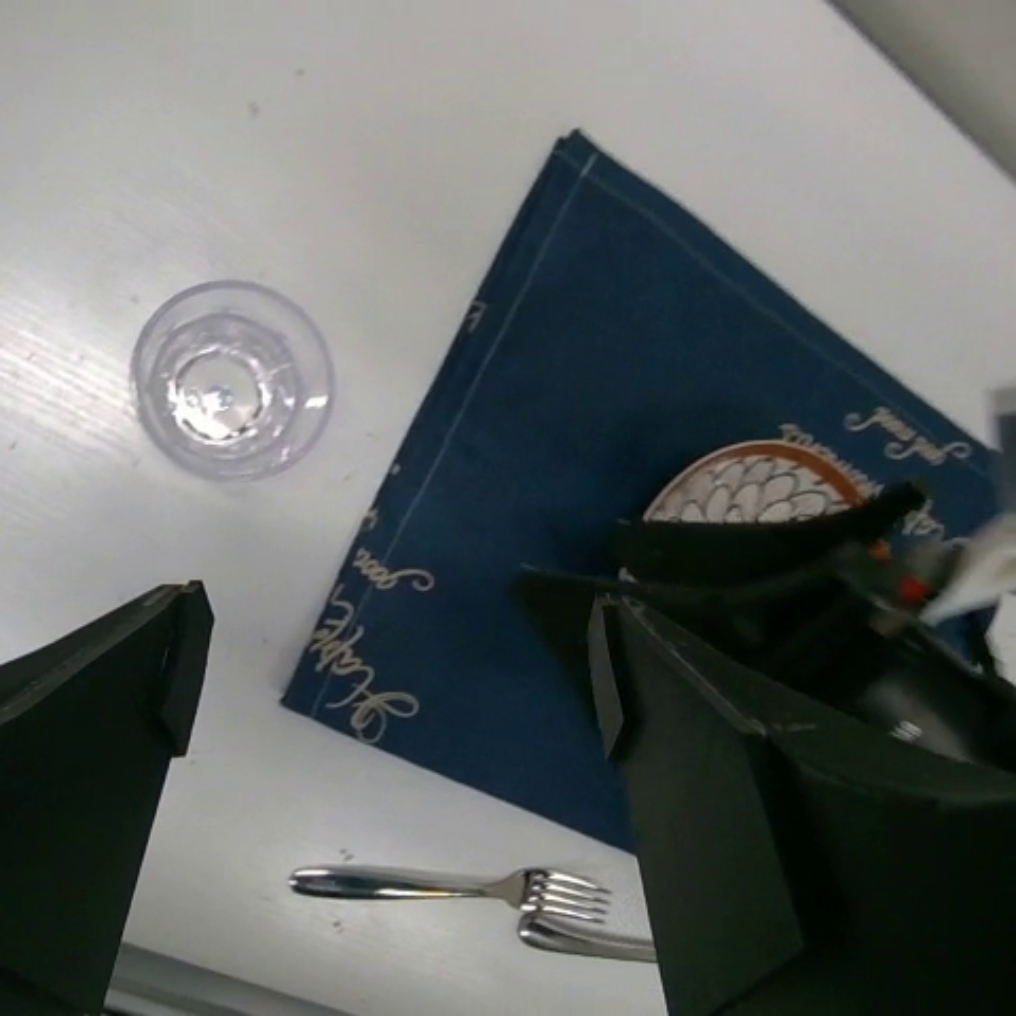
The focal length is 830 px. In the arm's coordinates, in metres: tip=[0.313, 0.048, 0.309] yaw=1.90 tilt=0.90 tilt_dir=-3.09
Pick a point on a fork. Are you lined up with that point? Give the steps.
Fork: at (451, 883)
Spot straight below the gripper: (224, 531)
Gap right in the picture ≈ 0.132 m
Gap up in the picture ≈ -0.209 m
Picture right, in the arm's axes = (cos(yaw), sin(yaw)) = (cos(1.90), sin(1.90)) = (-0.323, 0.946)
Picture up, in the arm's axes = (-sin(yaw), cos(yaw)) = (-0.946, -0.323)
Move = gap right * picture right + gap up * picture up = 0.132 * (-0.323, 0.946) + (-0.209) * (-0.946, -0.323) = (0.155, 0.192) m
New position = tip + move = (0.313, 0.048) + (0.155, 0.192) = (0.468, 0.240) m
Distance to move = sqrt(0.155^2 + 0.192^2) = 0.247 m
Lined up (within 0.02 m)? 0.247 >= 0.02, so no
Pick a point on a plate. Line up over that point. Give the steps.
Plate: at (769, 479)
Spot straight below the gripper: (224, 531)
Gap right in the picture ≈ 0.329 m
Gap up in the picture ≈ 0.031 m
Picture right, in the arm's axes = (cos(yaw), sin(yaw)) = (cos(1.90), sin(1.90)) = (-0.323, 0.946)
Picture up, in the arm's axes = (-sin(yaw), cos(yaw)) = (-0.946, -0.323)
Move = gap right * picture right + gap up * picture up = 0.329 * (-0.323, 0.946) + 0.031 * (-0.946, -0.323) = (-0.136, 0.301) m
New position = tip + move = (0.313, 0.048) + (-0.136, 0.301) = (0.177, 0.349) m
Distance to move = sqrt((-0.136)^2 + 0.301^2) = 0.330 m
Lined up to begin with (within 0.02 m)? 0.330 >= 0.02, so no
